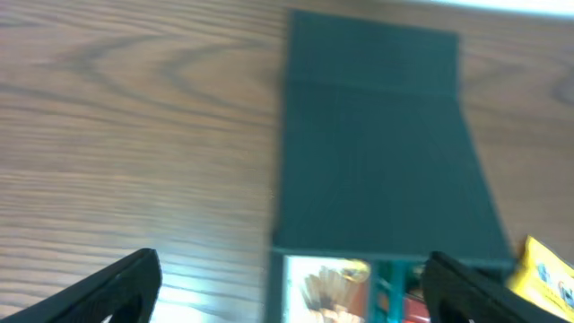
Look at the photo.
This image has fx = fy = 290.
Input: Where does the yellow pack @ (x=541, y=282) sit laterally compared with the fingertips? Measure in meters.
Output: right by 0.263
Input: If the gripper moves 0.06 m in the direction it points, is it still short of the yellow pack @ (x=541, y=282), or not? (Y/N)
Output: Y
Input: In the eye-in-hand camera, how far vertically is the yellow pack @ (x=541, y=282) from the gripper's approach line? Measure in meters.
Output: down by 0.172
